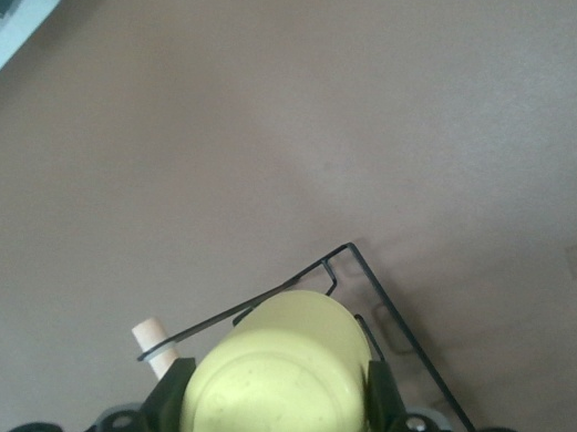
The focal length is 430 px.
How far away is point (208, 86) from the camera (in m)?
0.393

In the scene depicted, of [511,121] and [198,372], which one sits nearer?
[198,372]

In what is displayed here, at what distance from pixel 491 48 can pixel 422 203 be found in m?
0.120

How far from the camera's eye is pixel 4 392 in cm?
53.3

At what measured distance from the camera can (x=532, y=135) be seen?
28.9 cm

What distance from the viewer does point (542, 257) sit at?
0.952ft

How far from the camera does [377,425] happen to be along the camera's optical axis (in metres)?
0.122

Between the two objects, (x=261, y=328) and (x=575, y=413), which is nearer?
(x=261, y=328)

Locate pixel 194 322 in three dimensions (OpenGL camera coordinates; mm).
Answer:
(-89, -102, -413)

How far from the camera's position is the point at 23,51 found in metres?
0.486

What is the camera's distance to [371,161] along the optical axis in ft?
1.104

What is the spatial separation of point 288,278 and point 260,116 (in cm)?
14.2

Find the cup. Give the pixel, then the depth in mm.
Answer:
[278,401], 125 mm

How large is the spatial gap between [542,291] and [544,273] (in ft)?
0.045

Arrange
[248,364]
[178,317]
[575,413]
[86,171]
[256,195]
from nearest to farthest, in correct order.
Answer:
[248,364] → [575,413] → [256,195] → [178,317] → [86,171]

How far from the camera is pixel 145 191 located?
1.405 ft

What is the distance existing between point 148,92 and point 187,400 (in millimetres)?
351

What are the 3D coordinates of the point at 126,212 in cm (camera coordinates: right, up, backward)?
(-16.2, 0.4, -43.9)
